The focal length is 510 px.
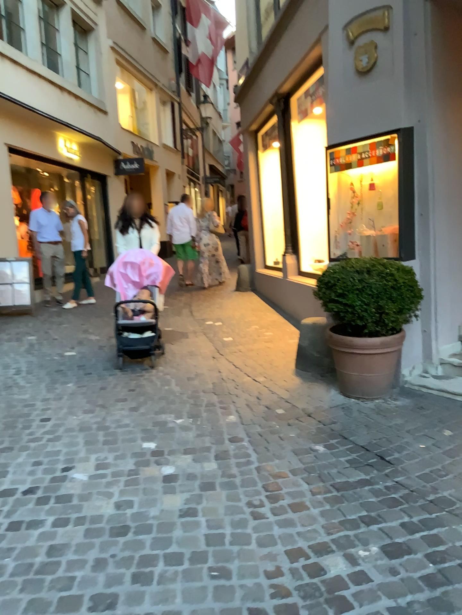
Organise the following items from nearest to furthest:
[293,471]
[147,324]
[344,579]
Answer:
1. [344,579]
2. [293,471]
3. [147,324]

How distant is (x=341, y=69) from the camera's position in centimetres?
421

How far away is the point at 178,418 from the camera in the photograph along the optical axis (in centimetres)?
355

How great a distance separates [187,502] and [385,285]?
1.93 meters

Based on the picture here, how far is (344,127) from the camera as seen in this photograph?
4.23 metres

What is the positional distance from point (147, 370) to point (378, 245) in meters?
2.32

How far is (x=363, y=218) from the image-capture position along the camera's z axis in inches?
169

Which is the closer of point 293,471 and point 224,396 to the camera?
point 293,471

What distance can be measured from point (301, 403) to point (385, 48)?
8.97 feet

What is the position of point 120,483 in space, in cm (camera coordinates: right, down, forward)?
(-57, 94, 265)

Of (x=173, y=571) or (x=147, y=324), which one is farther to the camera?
(x=147, y=324)

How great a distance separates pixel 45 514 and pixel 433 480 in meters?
1.89

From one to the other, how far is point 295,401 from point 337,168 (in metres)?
2.01

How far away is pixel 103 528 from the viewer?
225 centimetres

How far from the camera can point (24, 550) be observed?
2.13 m

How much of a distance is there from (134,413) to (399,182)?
2633 mm

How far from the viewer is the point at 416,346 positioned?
4.02m

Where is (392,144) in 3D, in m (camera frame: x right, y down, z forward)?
(1.24, -1.20, 3.91)

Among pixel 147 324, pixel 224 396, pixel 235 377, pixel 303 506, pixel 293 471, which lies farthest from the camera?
pixel 147 324

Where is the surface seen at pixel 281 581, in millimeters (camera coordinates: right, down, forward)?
(191, 1039, 1889)

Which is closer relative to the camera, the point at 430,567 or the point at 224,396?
the point at 430,567

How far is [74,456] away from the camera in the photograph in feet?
9.75

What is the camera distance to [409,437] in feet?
10.1
